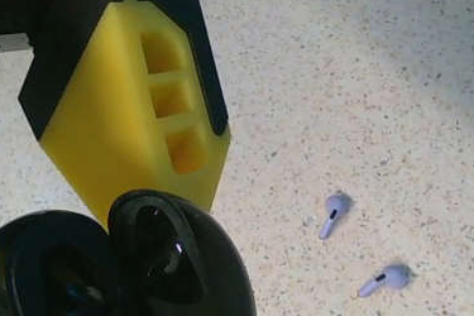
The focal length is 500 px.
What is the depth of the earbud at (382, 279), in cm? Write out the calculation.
True span ≈ 3.0 cm
Endpoints: (364, 284), (410, 273)
Apparent span = √((410 - 364)² + (284 - 273)²) = 47 px
Depth = focal length · true span / apparent span = 500 · 3.0 / 47 = 31.9 cm
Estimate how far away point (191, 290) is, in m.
0.085
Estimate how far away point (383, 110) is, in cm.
38.7
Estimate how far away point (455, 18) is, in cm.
39.9
